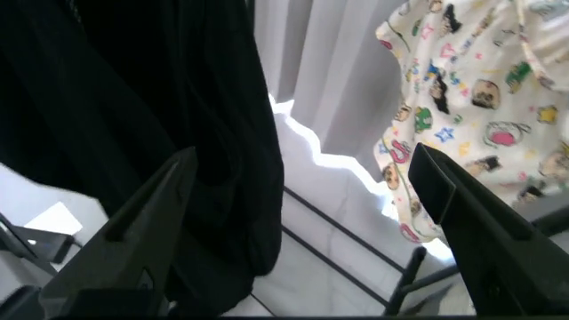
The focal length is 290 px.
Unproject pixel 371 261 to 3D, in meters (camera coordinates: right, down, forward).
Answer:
(0.353, 0.407, 1.131)

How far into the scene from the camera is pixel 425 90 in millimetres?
514

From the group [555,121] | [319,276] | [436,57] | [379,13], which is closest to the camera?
[555,121]

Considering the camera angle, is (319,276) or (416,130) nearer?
(416,130)

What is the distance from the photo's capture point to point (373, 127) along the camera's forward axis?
1.004 m

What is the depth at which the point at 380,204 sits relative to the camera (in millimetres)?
1225

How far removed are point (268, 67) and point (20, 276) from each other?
102.6cm

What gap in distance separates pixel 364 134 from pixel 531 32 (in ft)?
2.369

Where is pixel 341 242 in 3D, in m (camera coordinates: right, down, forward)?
(0.243, 0.338, 1.167)

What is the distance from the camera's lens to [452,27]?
0.436 metres

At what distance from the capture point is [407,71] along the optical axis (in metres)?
0.615

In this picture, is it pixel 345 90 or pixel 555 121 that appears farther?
pixel 345 90

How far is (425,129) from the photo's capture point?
1.698 feet

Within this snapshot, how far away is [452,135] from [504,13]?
0.187 meters

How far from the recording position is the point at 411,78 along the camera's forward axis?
0.582 metres

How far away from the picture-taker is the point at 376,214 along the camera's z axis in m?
1.211

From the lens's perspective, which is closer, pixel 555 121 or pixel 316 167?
pixel 555 121

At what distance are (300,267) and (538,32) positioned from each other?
3.213ft

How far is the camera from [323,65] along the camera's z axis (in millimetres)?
969

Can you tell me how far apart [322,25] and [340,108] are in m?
0.288

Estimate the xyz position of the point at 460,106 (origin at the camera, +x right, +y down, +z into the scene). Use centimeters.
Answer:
(27.9, -8.2, 44.3)

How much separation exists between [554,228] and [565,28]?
1.181 ft

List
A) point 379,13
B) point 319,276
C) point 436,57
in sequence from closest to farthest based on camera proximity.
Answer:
point 436,57
point 379,13
point 319,276
